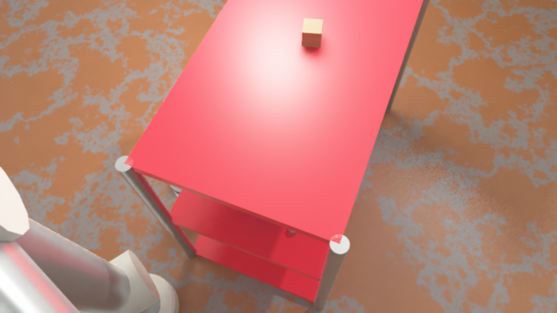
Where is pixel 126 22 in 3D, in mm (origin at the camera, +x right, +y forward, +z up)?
(-376, 1055, 333)

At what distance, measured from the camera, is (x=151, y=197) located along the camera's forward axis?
0.527m

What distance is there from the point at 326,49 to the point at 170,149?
22.5 cm

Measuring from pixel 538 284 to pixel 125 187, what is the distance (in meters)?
0.772

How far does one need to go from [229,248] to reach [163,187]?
0.620 ft

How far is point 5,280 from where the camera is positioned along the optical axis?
247 mm

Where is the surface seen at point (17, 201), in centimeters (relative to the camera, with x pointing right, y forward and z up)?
(-18.3, 29.9, -3.2)

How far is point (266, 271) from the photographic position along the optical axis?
743mm

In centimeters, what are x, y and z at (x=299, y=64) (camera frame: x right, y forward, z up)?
(2.5, 51.6, 11.1)

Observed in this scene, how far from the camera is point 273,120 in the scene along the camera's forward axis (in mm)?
480

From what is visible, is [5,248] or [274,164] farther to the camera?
[274,164]

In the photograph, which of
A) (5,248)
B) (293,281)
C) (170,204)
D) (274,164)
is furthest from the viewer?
(170,204)

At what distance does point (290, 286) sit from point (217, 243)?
15.0 cm

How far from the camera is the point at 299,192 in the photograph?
0.437 m

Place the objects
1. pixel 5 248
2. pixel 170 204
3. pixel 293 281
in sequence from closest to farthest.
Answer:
1. pixel 5 248
2. pixel 293 281
3. pixel 170 204

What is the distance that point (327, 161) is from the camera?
453 millimetres

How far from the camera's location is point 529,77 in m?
0.939

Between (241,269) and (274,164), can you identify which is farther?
(241,269)

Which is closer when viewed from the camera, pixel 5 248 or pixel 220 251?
pixel 5 248

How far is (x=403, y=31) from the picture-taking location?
0.537 meters

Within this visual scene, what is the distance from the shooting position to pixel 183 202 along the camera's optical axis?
0.622 metres

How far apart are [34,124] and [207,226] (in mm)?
555

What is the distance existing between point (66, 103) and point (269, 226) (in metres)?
0.610
